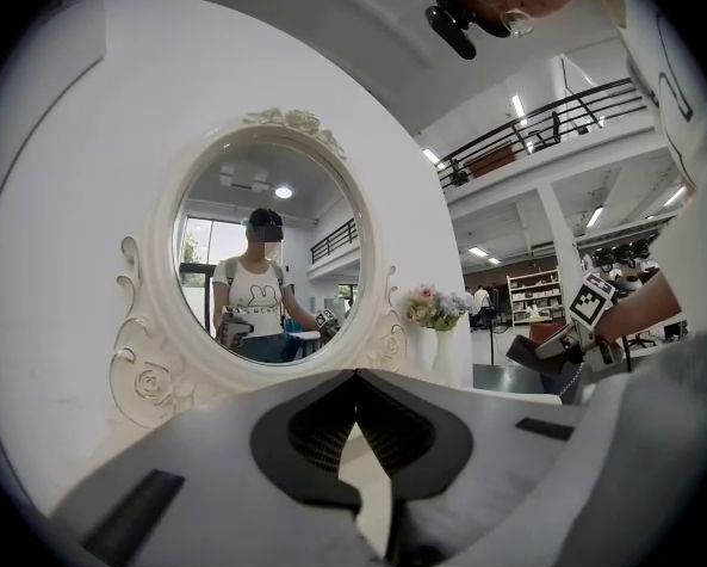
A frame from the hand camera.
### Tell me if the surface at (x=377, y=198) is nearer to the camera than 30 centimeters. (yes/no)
no

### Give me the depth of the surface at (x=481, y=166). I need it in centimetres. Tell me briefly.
It's about 244.9 centimeters away.

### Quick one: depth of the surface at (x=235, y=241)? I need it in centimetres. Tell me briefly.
Estimated at 32.3 centimeters.

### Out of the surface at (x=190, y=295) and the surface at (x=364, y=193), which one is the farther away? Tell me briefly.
The surface at (x=364, y=193) is farther.

